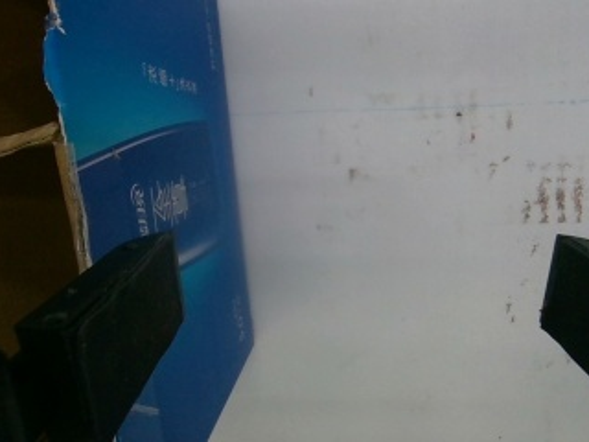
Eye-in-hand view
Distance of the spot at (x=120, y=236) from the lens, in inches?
5.2 in

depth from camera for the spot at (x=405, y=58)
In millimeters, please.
241 mm

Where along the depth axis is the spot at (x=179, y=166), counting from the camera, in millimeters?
181 mm

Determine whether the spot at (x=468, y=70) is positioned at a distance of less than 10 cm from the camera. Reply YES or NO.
NO

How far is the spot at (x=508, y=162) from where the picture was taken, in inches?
9.7 in

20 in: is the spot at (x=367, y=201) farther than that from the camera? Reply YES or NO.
NO

